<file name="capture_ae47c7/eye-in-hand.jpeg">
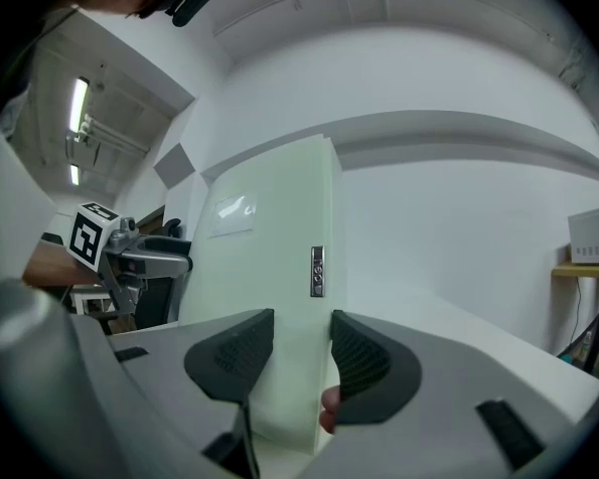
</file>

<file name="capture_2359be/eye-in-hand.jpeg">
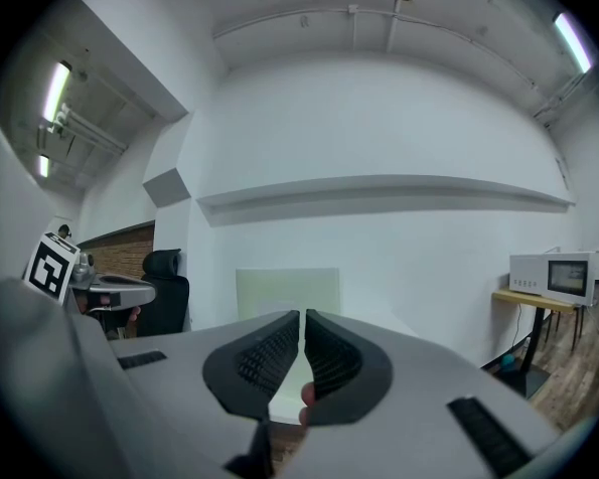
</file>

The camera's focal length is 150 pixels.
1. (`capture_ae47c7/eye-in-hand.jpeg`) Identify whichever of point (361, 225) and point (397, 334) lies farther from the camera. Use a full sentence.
Comparing point (397, 334) and point (361, 225), the more distant object is point (361, 225).
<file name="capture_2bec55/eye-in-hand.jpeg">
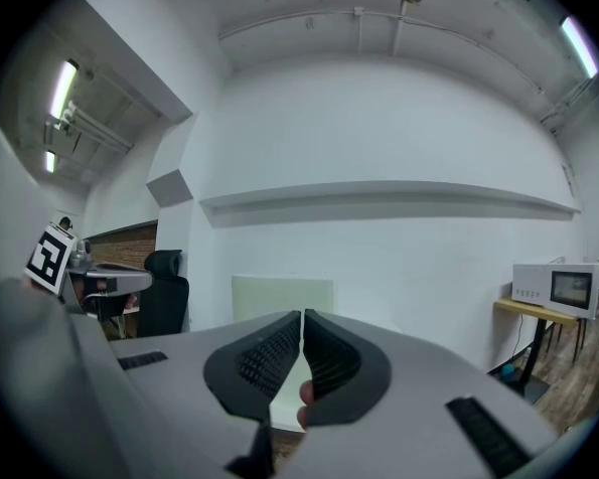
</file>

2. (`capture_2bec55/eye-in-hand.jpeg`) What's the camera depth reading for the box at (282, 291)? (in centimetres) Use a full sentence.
From the lens, the box at (282, 291) is about 28.8 centimetres away.
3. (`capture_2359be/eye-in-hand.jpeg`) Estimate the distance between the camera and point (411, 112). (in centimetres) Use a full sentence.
The estimated depth of point (411, 112) from the camera is 67.5 centimetres.
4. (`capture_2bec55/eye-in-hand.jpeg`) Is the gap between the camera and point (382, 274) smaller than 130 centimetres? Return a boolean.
true
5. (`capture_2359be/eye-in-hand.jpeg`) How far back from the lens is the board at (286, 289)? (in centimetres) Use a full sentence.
Measured from the camera, the board at (286, 289) is 29.1 centimetres away.
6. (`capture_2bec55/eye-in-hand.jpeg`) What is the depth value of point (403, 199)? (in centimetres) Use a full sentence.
The distance from the camera to point (403, 199) comes out to 77.7 centimetres.
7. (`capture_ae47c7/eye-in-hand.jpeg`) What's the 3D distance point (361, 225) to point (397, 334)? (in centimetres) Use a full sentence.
A string stretched from point (361, 225) to point (397, 334) would measure 58.3 centimetres.
